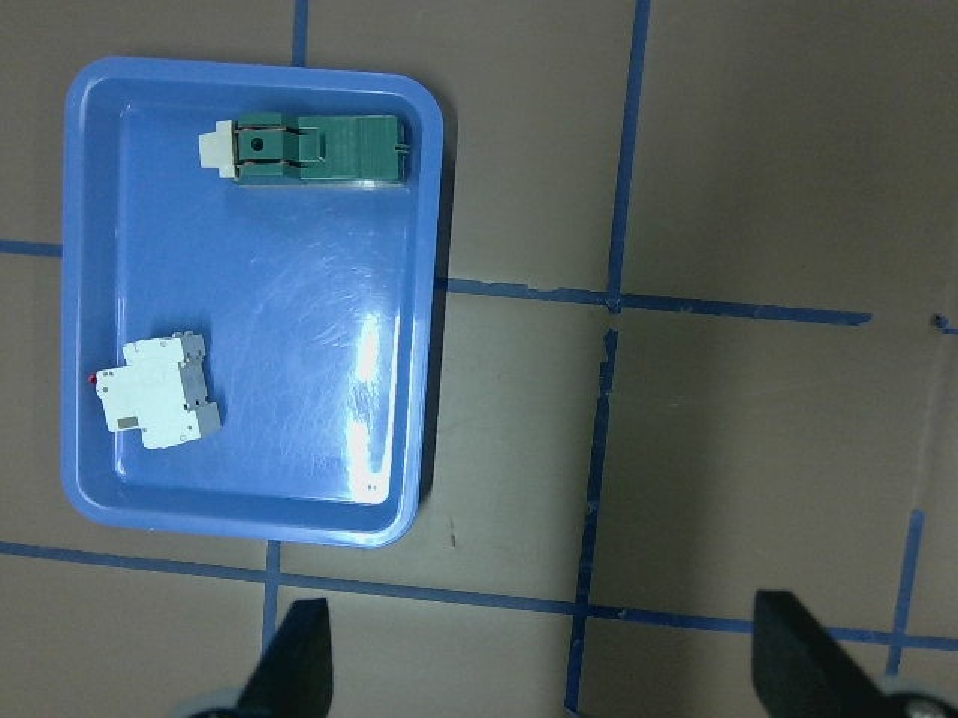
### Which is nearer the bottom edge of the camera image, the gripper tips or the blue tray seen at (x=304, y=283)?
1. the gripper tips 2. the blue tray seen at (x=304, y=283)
1

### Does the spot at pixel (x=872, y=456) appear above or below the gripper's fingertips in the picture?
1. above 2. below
1

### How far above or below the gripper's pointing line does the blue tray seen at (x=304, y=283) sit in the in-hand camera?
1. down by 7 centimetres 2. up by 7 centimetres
2

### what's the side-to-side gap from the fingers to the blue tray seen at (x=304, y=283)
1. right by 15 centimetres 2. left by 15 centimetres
2

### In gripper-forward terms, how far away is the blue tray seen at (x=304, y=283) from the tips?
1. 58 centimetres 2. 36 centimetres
2

